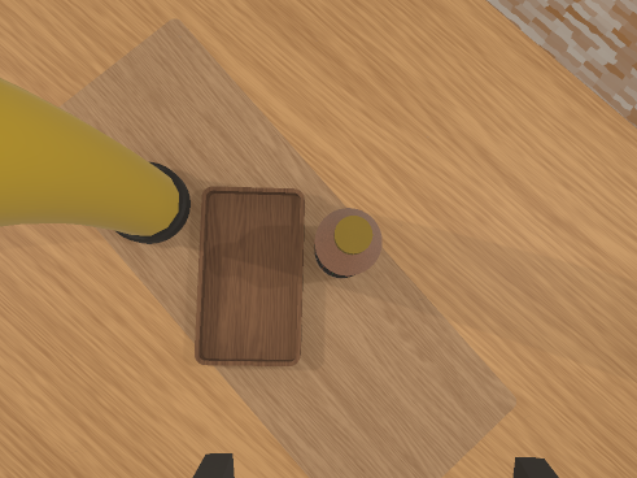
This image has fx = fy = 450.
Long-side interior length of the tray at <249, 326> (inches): 7.2
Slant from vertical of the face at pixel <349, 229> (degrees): 90
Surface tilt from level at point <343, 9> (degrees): 0
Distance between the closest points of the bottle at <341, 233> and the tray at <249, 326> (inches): 0.5
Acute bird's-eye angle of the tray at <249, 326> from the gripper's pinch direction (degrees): 89
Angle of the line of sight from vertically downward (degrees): 7
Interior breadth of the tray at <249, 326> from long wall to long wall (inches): 4.1
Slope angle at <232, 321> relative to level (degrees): 0
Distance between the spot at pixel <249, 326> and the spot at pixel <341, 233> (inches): 7.9
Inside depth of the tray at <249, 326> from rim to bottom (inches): 0.6
